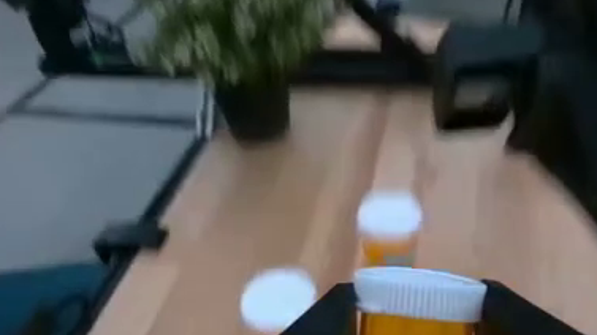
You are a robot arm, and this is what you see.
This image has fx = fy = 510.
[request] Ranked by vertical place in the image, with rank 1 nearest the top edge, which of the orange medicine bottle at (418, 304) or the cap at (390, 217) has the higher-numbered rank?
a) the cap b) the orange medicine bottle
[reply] b)
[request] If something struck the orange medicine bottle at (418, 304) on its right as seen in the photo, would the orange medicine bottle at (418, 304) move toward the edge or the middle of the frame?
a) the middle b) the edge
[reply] a)
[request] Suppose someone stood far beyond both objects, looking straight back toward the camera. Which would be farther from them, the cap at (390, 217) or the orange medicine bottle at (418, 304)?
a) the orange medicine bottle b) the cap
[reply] a)
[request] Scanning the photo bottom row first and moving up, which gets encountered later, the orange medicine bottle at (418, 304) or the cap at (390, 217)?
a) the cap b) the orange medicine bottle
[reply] a)
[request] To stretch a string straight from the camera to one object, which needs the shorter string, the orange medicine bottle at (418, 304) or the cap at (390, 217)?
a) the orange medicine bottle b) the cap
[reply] a)
